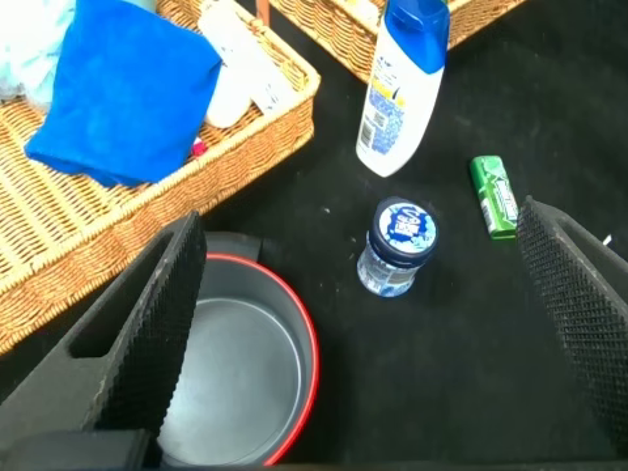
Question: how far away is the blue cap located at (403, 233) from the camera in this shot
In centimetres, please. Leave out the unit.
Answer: 29.1

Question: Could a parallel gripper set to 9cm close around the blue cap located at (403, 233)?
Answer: yes

